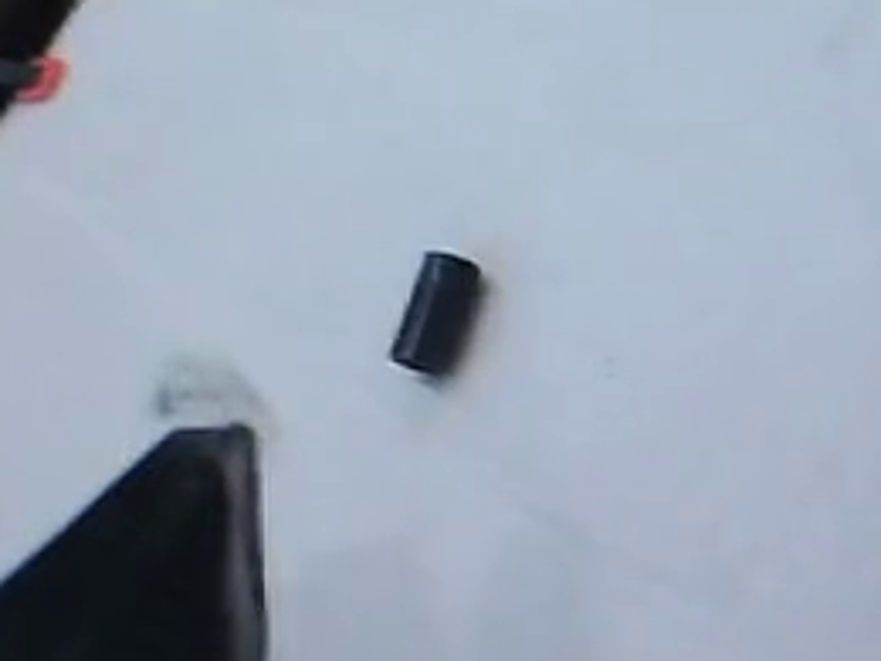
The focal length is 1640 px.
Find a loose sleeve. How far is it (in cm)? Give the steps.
Pixel: (438, 316)
Edge pixels: (419, 374), (461, 259)
Span in pixels = sqrt((461 - 419)^2 + (374 - 259)^2) = 122 px
Physical span ≈ 3.7 cm
Distance = focal length * physical span / span in pixels = 1640 * 3.7 / 122 = 49.7 cm
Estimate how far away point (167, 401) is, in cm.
55.1
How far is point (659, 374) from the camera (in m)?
0.46
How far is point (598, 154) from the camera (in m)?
0.51
